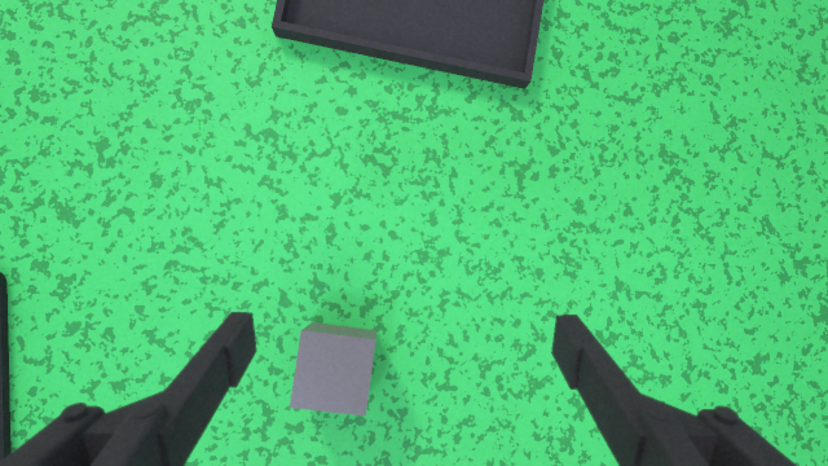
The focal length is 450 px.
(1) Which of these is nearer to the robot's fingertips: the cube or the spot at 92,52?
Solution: cube
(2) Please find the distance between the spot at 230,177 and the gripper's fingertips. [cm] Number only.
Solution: 19.2
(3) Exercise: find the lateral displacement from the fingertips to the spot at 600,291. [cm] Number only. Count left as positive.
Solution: -12.9
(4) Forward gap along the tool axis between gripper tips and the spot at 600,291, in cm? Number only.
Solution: 14.0
